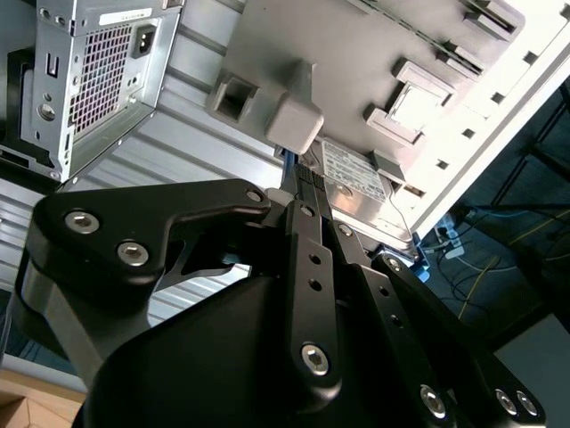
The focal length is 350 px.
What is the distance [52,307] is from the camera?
0.07 m

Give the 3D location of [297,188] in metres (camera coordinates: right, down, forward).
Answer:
(0.006, -0.010, 0.146)

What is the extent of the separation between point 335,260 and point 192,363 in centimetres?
6.4

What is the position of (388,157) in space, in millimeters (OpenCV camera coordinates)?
(109, -57, 366)

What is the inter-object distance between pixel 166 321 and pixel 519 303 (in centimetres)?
190.3

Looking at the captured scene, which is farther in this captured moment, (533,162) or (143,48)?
(533,162)

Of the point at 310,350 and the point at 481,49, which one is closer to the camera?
the point at 310,350

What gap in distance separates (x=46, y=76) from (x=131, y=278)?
16.4cm

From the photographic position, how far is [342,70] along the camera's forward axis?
1.062 ft

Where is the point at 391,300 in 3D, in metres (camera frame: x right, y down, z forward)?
(0.028, 0.023, 0.092)

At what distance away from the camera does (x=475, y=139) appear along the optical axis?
0.36 m

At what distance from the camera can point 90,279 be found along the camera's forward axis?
6.7 centimetres

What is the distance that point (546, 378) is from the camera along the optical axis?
1.48m

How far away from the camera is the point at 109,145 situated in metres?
0.27

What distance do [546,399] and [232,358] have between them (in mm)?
1936

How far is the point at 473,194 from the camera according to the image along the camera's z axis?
128.4 cm

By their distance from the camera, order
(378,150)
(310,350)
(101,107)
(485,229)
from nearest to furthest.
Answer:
(310,350) < (101,107) < (378,150) < (485,229)

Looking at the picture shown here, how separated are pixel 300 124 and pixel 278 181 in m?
0.19

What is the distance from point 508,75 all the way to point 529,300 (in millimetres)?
1608

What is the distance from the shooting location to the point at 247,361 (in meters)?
0.07

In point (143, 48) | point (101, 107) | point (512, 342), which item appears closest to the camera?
point (101, 107)

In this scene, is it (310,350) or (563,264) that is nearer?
(310,350)

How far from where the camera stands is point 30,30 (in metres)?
0.18
